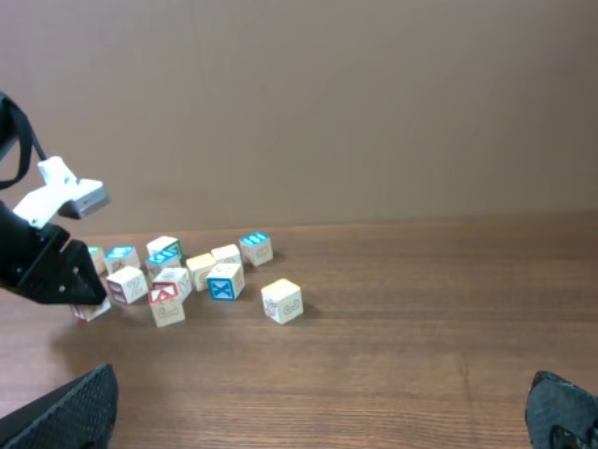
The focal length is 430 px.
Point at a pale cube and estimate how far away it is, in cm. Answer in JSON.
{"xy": [199, 264], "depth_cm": 48.6}
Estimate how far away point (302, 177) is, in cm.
61.1
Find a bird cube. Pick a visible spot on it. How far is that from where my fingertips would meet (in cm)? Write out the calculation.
Where the fingertips would meet: pixel (321, 391), depth ≈ 9.5 cm
Bird cube: pixel (126, 281), depth ≈ 47.2 cm
Forward = object depth - fingertip depth = 47.2 - 9.5 = 37.7 cm
Right of the fingertips ≈ -21.8 cm
Down from the fingertips ≈ 1.7 cm
Straight-line distance = sqrt(forward^2 + right^2 + down^2) = sqrt(37.7^2 + (-21.8)^2 + 1.7^2) = 43.6 cm
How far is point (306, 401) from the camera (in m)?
0.328
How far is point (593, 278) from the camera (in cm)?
44.1
